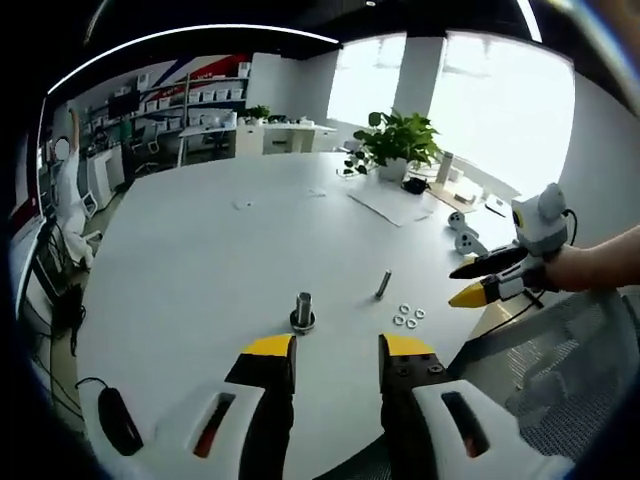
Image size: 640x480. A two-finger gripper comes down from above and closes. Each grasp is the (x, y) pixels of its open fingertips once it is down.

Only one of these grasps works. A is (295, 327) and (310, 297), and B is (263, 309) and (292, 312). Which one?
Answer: A

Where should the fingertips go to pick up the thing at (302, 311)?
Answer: [[288, 310], [317, 312]]

